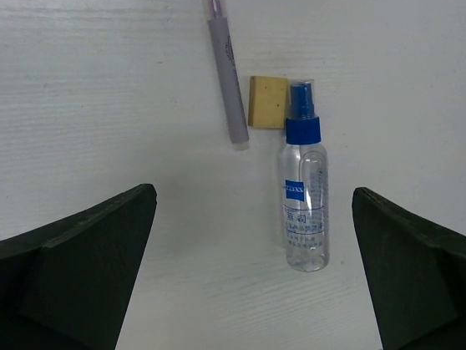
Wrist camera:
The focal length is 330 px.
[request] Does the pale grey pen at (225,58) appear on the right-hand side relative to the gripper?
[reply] No.
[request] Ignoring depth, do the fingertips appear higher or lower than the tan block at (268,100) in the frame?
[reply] Lower.
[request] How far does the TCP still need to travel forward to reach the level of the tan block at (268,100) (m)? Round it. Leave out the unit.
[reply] 0.08
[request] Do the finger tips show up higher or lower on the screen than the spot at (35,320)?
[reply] Higher.
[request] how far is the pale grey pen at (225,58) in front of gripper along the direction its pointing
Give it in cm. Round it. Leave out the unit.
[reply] 9
